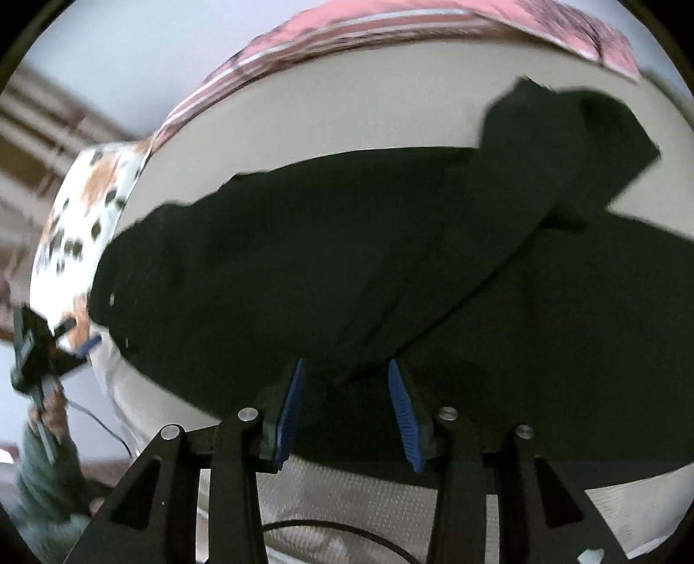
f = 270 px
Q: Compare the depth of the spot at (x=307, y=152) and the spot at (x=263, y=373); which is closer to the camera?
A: the spot at (x=263, y=373)
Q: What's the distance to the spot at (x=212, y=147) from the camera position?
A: 339 millimetres
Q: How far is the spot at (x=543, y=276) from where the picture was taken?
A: 138 millimetres
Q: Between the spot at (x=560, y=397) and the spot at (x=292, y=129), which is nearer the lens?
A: the spot at (x=560, y=397)
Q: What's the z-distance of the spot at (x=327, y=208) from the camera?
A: 201 millimetres
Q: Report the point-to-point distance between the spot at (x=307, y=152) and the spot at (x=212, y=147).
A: 211 millimetres
